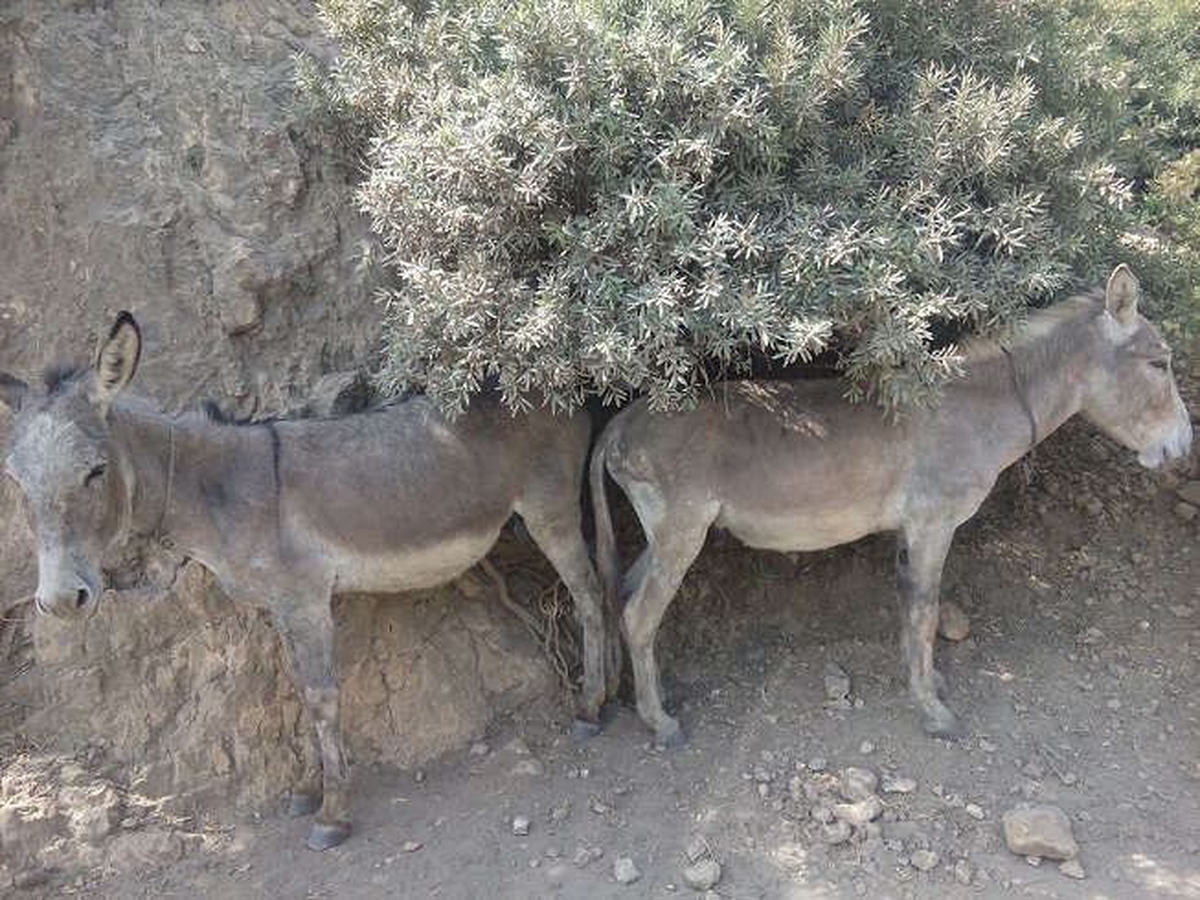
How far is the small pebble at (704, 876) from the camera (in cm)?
368.9
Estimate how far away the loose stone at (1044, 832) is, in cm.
366.8
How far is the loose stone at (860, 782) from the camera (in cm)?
402.0
